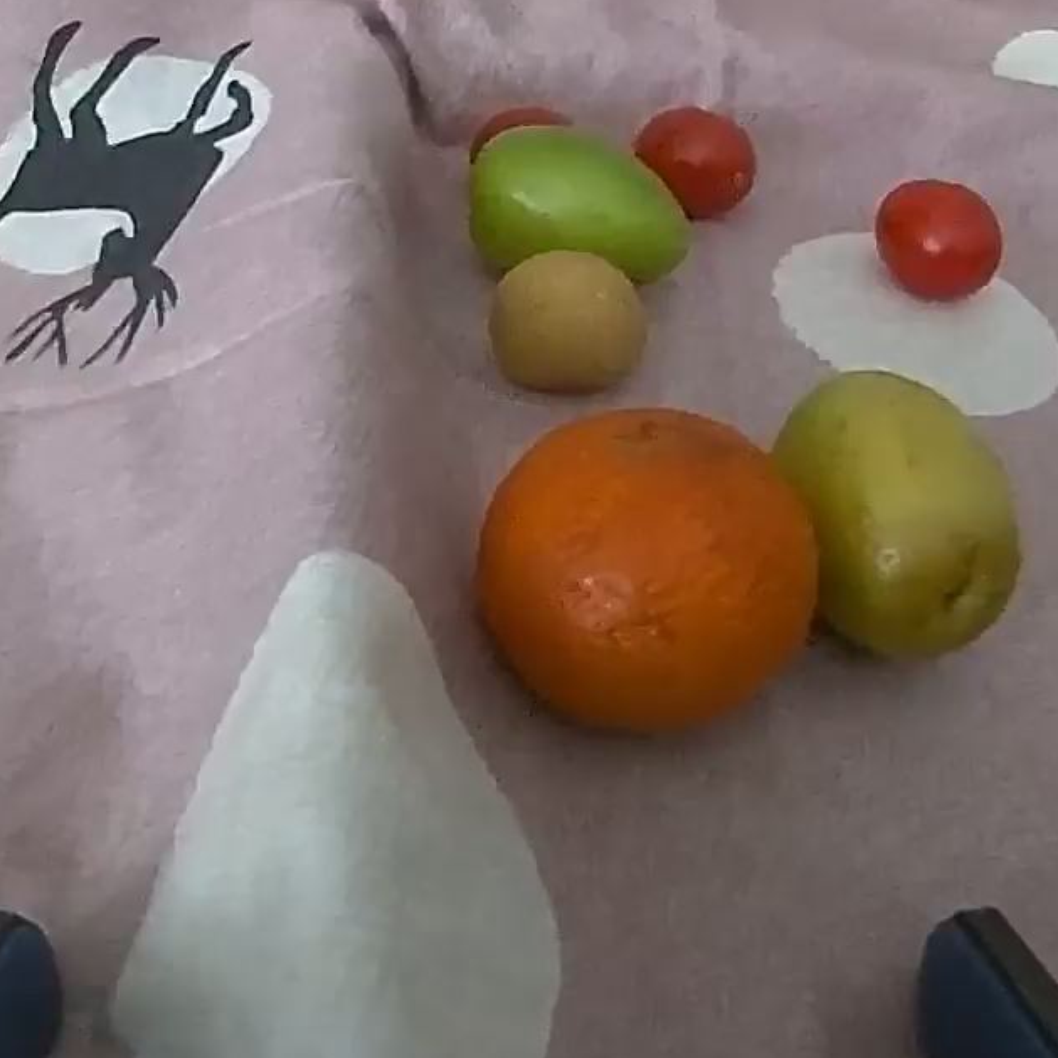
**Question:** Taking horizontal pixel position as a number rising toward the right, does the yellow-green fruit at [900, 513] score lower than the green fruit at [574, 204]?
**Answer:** No.

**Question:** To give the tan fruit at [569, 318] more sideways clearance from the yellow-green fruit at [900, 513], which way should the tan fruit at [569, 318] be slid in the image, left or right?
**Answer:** Left.

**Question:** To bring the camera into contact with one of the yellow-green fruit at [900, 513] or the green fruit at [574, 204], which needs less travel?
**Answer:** The yellow-green fruit.

